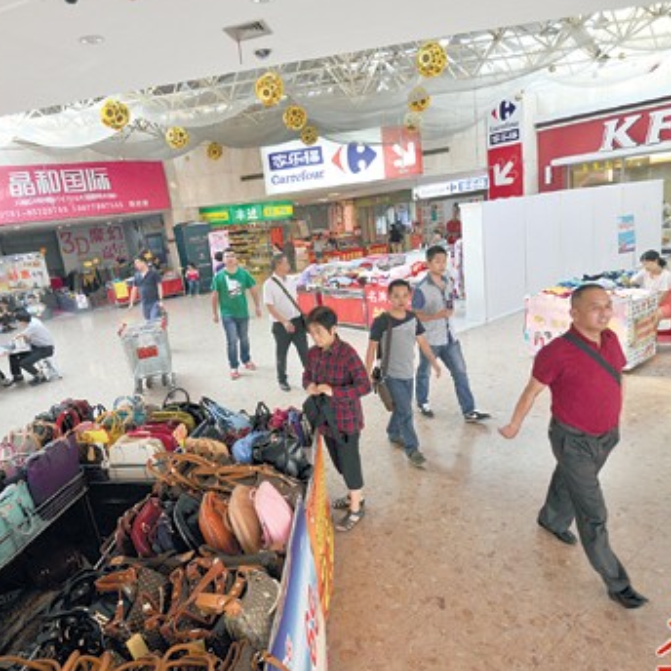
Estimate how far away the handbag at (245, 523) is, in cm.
235.8
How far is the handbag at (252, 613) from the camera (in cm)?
181.4
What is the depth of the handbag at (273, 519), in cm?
238.7
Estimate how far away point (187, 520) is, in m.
2.43
